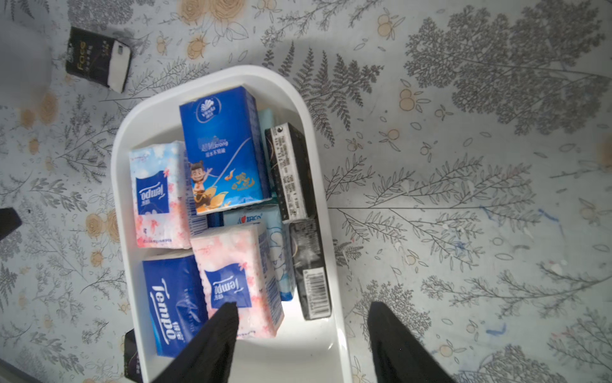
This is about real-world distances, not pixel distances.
**Question:** how far is it point (201, 289) to point (273, 295)
**Answer:** My estimate is 5.6 cm.

**Question:** How far does the camera sit from point (346, 298)?
**Answer:** About 19.0 cm.

**Question:** depth of point (273, 295)
**Answer:** Depth: 14.5 cm.

**Question:** distance camera point (553, 27)
**Answer:** Somewhere near 14.7 cm.

**Question:** Need depth of point (201, 289) from the camera.
**Answer:** I'd say 15.8 cm.

**Question:** Does point (547, 244) fall at a range of less than 8.9 cm from the camera?
**Answer:** no

